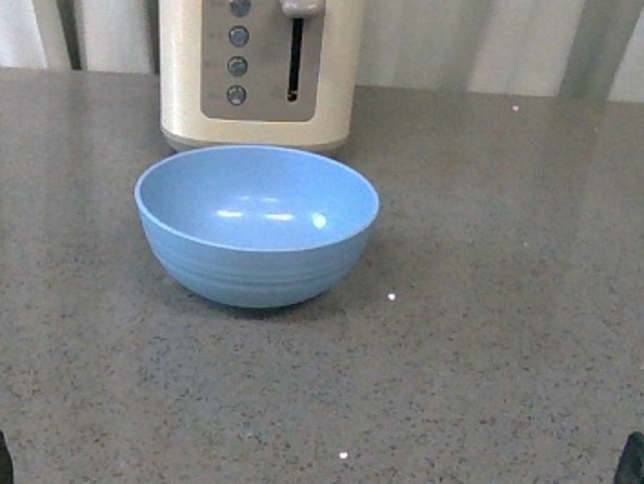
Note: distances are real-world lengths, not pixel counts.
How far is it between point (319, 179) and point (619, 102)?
1.649 ft

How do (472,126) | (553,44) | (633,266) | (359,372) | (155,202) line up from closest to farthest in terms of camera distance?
(359,372) < (155,202) < (633,266) < (472,126) < (553,44)

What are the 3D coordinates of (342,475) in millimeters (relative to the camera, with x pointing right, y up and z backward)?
(8, -95, -291)

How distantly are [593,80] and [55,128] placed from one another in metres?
0.582

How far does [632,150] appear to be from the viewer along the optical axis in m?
0.711

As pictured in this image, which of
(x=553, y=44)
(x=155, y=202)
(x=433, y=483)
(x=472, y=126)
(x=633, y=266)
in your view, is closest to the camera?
(x=433, y=483)

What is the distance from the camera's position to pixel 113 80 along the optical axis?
776mm

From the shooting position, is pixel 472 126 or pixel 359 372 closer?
pixel 359 372

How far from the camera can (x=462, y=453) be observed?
1.026 feet

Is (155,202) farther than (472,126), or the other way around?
(472,126)

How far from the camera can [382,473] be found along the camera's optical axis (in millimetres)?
294

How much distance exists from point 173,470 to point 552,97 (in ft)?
2.251

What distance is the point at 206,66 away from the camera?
542 millimetres

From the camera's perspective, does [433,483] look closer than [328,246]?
Yes

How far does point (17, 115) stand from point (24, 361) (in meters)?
0.391

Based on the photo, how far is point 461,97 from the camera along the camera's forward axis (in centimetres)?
82.0

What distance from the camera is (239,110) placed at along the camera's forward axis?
56.0cm

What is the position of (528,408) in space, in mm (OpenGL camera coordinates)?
(96, -79, -347)

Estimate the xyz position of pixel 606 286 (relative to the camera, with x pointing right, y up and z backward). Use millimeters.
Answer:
(174, -29, -468)

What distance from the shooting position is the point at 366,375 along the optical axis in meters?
0.357

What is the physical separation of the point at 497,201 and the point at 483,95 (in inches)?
11.51

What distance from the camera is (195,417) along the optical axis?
0.313m

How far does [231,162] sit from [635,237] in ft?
0.946
